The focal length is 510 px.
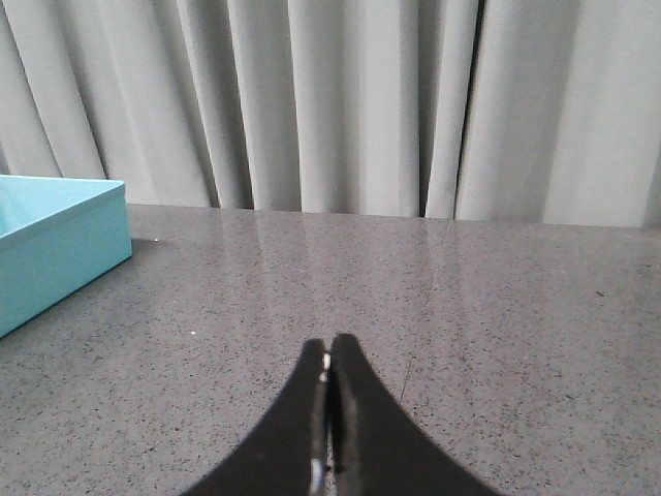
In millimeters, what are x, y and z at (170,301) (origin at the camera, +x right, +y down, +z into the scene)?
(-174, 72, 568)

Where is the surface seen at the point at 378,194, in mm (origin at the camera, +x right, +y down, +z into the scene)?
(77, -62, 763)

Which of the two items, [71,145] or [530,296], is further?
[71,145]

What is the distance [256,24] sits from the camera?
0.726 m

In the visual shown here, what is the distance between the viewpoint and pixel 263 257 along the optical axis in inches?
25.76

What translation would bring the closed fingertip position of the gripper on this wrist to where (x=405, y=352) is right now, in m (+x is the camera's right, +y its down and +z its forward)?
(0.066, 0.072, 0.336)

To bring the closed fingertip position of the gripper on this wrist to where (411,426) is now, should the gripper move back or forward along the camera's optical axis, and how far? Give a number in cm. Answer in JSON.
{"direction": "back", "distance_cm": 4.0}

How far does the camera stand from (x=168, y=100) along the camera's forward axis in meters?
0.803

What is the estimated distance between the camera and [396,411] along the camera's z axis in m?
0.081

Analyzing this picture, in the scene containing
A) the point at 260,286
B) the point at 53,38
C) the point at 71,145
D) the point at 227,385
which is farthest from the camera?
the point at 71,145

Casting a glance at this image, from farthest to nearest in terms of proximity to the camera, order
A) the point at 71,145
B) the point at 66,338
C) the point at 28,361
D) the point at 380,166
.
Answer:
the point at 71,145, the point at 380,166, the point at 66,338, the point at 28,361

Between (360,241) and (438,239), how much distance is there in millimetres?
102

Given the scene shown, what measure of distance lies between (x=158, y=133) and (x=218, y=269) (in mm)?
317

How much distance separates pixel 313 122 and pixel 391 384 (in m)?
0.449

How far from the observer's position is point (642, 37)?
1.928 ft

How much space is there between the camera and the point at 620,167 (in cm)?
65.4

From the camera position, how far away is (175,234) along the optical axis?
747 mm

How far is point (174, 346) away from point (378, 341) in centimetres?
19.4

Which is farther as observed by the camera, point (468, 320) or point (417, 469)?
point (468, 320)

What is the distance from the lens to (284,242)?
0.694 metres

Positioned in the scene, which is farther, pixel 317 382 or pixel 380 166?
pixel 380 166

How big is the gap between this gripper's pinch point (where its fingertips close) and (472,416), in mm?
298

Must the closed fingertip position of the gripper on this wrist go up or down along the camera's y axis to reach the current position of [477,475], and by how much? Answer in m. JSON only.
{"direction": "down", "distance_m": 0.122}

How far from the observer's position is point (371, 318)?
50.6 cm

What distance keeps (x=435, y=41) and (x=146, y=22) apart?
1.380 ft

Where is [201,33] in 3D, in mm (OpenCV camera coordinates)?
(-184, -296, 749)

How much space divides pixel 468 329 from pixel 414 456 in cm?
43.2
